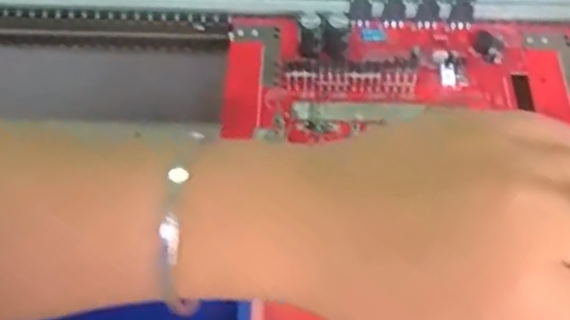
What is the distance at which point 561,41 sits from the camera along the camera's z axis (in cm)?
46.7

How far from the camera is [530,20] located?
477mm

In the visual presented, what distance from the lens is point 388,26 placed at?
47.8 cm

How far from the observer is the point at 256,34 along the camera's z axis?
47.5 cm

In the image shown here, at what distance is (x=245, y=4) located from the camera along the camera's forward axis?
481 millimetres

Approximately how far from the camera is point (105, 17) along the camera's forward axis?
49.1 centimetres

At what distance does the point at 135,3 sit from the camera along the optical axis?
484mm
